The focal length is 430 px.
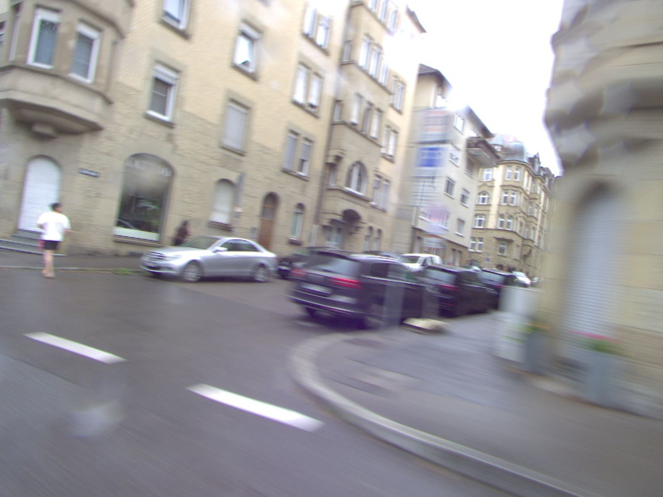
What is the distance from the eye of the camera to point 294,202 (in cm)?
2298

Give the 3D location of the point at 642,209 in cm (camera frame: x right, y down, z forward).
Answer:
(379, -45, 511)

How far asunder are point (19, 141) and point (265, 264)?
28.1ft

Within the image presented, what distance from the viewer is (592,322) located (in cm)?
590

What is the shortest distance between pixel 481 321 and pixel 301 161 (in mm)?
16123

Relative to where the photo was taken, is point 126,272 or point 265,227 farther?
point 265,227

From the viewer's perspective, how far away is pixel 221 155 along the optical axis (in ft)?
62.6

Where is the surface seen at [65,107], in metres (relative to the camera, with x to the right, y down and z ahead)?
(-8.03, -4.10, 13.75)

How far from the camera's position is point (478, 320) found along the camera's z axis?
40.2 feet

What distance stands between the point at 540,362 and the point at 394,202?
83.9 feet

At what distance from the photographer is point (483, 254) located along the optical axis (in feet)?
194

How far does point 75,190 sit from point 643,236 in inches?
614

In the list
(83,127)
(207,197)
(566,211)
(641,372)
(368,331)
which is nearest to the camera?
(641,372)

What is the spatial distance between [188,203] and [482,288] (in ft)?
39.0

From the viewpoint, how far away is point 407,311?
32.3 ft

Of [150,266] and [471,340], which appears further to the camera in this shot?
[150,266]

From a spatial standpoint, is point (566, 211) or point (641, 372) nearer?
point (641, 372)

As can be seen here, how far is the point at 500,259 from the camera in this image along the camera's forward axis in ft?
190

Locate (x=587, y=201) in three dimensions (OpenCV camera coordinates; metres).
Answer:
(3.81, -0.67, 6.30)

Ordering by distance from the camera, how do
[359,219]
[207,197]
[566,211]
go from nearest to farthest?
1. [566,211]
2. [207,197]
3. [359,219]

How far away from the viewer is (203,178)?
60.8ft

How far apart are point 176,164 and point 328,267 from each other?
1132 cm

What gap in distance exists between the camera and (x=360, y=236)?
92.7ft
